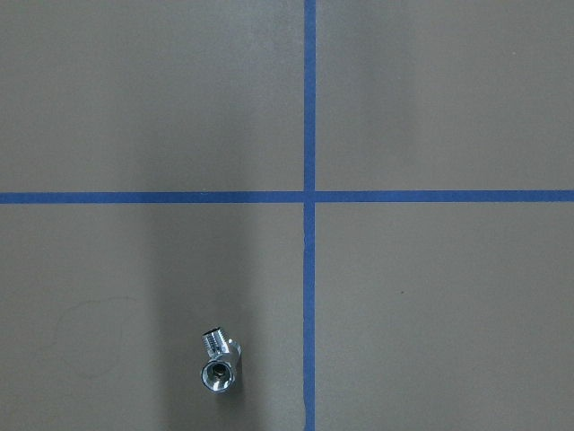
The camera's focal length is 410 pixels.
Looking at this photo, what's the depth of the point at x=502, y=189?
36.4 centimetres

How far into the scene is the point at x=438, y=417, counting from the camera?
36.8 centimetres

How far off is the point at x=186, y=303 from the point at x=479, y=109?
31.1 centimetres

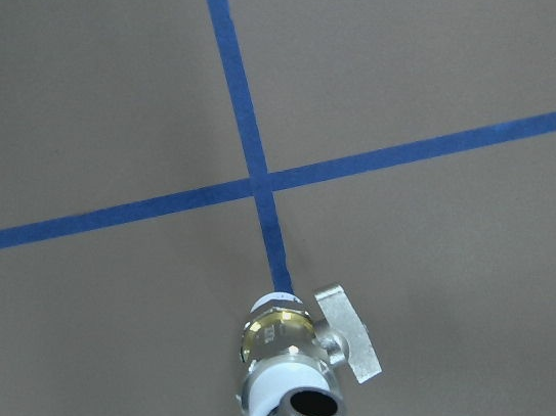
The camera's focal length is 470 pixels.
Looking at this photo, what's the depth of the point at x=67, y=301?
25.5 centimetres

How far into the scene is the point at x=182, y=348, counting from the camera?
26.3 centimetres

How far off is the point at x=345, y=306 from the point at x=537, y=64?
15.5 centimetres

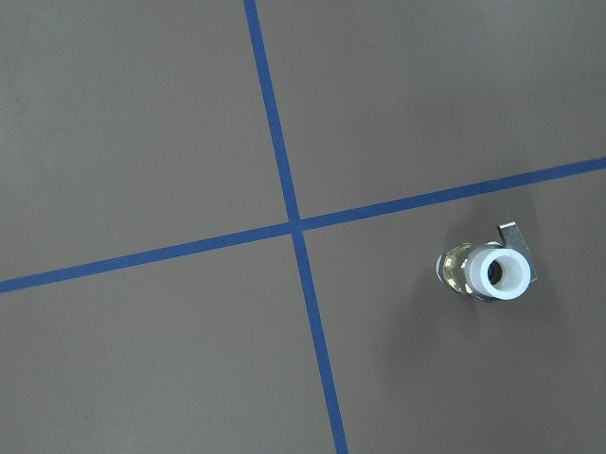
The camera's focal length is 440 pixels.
Looking at this photo, what's the depth of the point at x=66, y=410?
37.5 centimetres

How far into the scene is the point at x=170, y=210, counting from the camera?
37.9 centimetres

How far off is the point at x=537, y=202 from the point at x=58, y=112?
42.3 centimetres

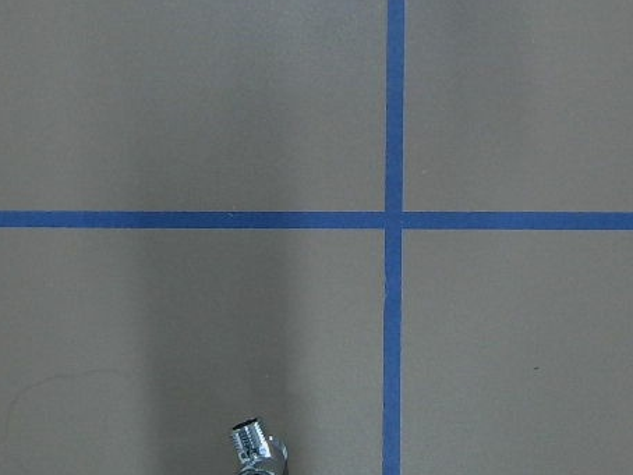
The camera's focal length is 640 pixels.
Looking at this photo, what's the depth of the point at x=137, y=323?
38.4 centimetres

How far into the scene is the point at x=35, y=124, counting from the camera?
38.5 centimetres

How far off is the point at x=154, y=169 from the point at x=534, y=135?
22.3 centimetres

